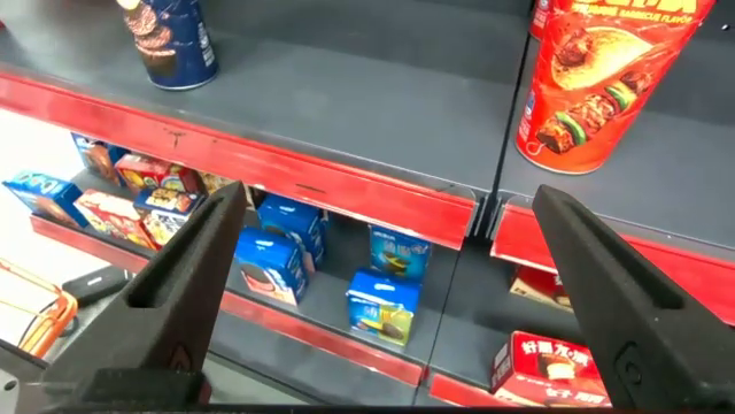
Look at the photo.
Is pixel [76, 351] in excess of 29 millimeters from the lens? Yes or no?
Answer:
Yes.
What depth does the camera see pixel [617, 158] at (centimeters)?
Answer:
Approximately 28.6 centimeters.
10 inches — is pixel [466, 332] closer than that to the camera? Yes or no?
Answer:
No.
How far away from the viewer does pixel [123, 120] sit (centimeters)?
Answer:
Approximately 35.1 centimeters.
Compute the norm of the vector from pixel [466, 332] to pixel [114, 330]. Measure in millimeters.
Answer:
Approximately 603 millimeters.
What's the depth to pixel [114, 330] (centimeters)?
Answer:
Approximately 7.0 centimeters.
